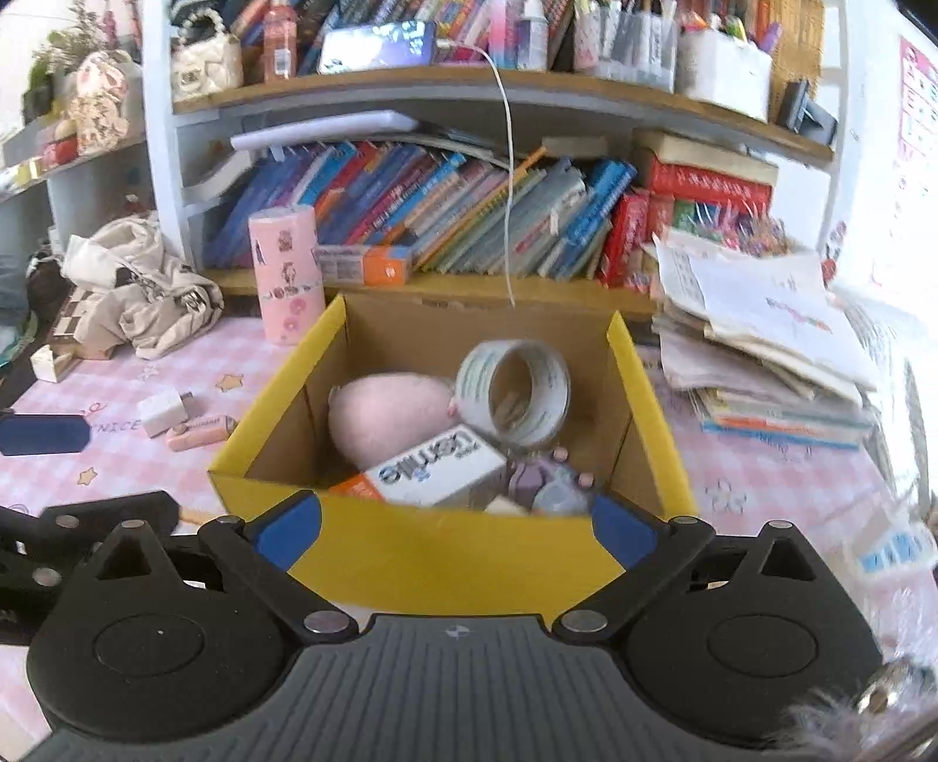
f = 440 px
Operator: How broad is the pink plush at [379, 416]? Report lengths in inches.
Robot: Around 2.5 in across.
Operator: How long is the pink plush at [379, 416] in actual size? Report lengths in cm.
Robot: Approximately 10.0 cm.
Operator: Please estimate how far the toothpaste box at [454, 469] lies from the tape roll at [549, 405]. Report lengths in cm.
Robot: roughly 10.5 cm
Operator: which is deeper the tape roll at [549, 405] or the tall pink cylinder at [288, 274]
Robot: The tall pink cylinder, it's more distant.
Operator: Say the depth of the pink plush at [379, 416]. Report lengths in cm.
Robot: Its depth is about 31.4 cm.
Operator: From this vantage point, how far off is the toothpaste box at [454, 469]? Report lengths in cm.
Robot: 30.5 cm or so.
